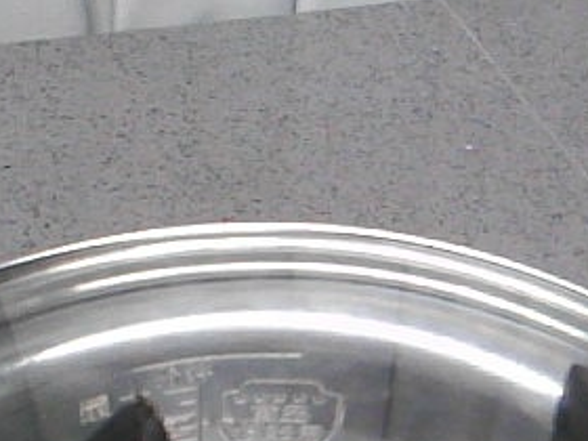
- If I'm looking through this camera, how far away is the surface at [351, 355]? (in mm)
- It's 220mm away.
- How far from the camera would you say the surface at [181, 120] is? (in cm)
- About 47.6cm.
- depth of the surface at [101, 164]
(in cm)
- Roughly 44.9cm.
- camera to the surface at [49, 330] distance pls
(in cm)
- 20.7cm, roughly.
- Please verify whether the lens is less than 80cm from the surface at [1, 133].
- Yes.
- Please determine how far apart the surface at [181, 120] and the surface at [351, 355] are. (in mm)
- It's about 274mm.
